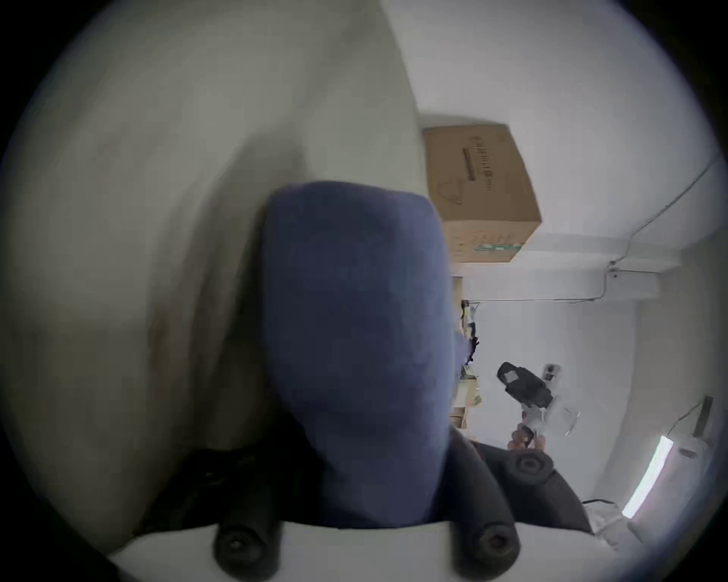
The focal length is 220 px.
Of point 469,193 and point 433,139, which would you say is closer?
point 469,193

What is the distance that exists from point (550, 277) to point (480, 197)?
9.199ft

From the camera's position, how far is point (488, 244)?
0.899 meters

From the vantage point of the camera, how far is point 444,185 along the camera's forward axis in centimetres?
83.8

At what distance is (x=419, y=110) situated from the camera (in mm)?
775

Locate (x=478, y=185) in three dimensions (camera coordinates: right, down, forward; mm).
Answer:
(495, -460, 777)

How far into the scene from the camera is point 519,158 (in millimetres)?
716

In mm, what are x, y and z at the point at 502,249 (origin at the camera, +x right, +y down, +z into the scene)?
(680, -211, 909)

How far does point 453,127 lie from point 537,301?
3.145m

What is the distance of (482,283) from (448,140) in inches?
95.08

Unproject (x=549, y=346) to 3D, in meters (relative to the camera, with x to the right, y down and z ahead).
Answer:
(2.934, 0.859, 2.521)

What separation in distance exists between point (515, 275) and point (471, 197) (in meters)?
2.521

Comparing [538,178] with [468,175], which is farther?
[538,178]

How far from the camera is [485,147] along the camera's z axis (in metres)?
0.794

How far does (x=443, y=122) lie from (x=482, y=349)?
10.381ft

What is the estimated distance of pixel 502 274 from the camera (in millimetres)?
2721

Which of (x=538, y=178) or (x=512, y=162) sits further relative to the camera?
(x=538, y=178)

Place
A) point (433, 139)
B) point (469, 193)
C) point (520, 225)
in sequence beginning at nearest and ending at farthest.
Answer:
point (520, 225)
point (469, 193)
point (433, 139)

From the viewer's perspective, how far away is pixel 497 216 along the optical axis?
72.4 cm

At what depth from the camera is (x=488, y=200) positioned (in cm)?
74.9

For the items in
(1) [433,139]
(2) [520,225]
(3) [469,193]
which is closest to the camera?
(2) [520,225]

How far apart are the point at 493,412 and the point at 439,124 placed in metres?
3.741

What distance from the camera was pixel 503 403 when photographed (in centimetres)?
266.3
